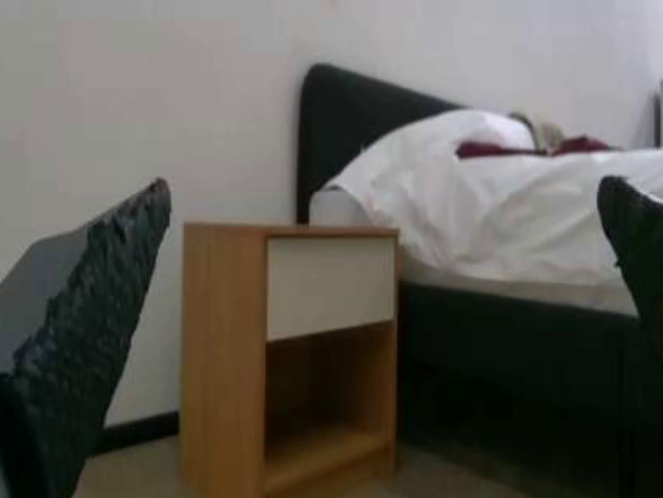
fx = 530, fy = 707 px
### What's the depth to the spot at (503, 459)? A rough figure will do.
approx. 126 cm

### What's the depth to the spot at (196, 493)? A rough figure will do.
approx. 113 cm

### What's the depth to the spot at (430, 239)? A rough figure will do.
approx. 119 cm

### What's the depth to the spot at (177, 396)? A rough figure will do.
approx. 141 cm

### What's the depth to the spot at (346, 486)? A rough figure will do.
approx. 113 cm

